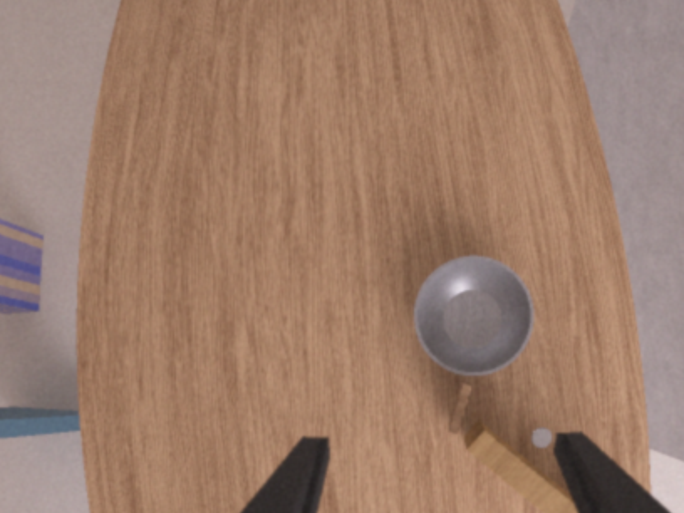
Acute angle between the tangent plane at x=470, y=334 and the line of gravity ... 90°
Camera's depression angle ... 72°
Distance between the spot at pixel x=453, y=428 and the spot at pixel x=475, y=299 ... 13 cm
